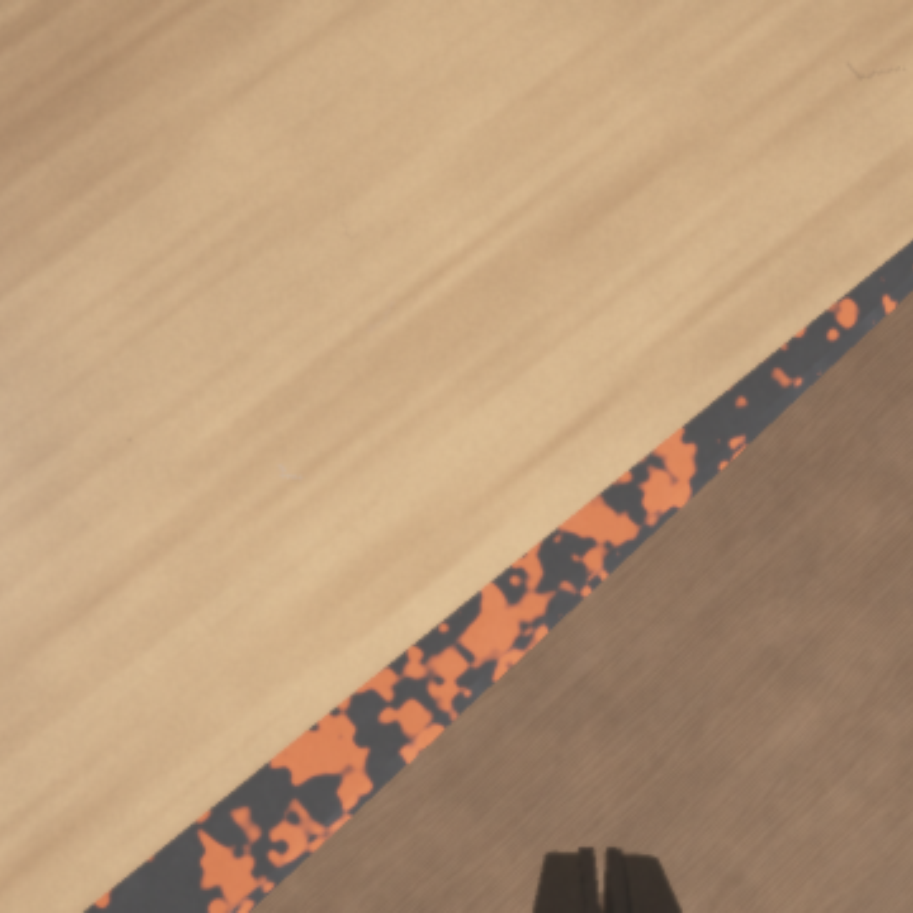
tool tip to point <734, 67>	14 centimetres
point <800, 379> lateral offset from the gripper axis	right by 3 centimetres
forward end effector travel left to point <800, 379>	10 centimetres
